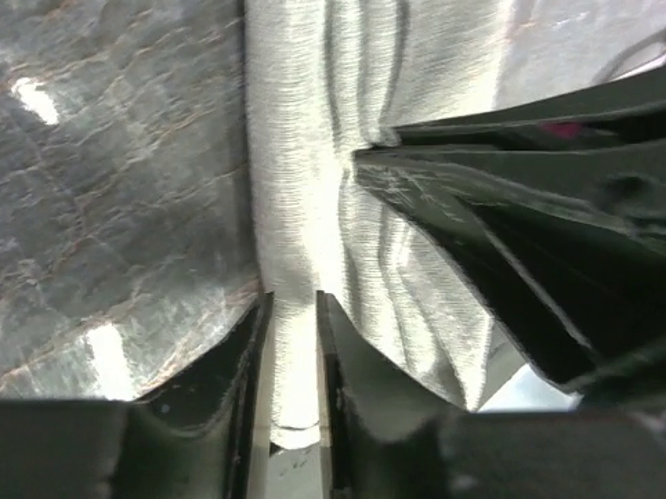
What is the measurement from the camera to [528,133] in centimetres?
12.3

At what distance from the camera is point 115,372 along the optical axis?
13.5 centimetres

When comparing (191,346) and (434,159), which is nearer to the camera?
(434,159)

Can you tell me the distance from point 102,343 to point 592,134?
0.391 feet

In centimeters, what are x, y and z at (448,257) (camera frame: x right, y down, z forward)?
(3.2, 0.2, 15.2)

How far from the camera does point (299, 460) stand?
0.22m

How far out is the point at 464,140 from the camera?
0.449 ft

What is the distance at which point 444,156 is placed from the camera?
0.13 meters

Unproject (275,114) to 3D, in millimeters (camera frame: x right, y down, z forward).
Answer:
(-14, -32, 126)

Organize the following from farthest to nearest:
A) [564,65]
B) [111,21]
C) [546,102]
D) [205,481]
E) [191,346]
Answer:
[564,65]
[191,346]
[546,102]
[111,21]
[205,481]

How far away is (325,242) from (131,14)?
79 millimetres

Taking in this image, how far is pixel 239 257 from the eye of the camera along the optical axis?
5.91 inches

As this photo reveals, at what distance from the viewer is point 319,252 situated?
0.15 m

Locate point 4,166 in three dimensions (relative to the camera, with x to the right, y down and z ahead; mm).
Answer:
(-60, -15, 95)

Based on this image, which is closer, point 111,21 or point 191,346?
point 111,21

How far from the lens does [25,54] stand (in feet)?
0.29

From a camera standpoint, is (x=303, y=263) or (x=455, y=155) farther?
(x=303, y=263)

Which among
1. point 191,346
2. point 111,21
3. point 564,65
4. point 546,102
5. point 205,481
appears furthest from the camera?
point 564,65

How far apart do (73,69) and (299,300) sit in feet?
0.29

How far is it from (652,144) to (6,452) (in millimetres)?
102

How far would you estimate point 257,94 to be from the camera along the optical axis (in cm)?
12.4

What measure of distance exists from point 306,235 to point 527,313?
0.06 meters

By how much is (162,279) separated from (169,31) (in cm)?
5.9
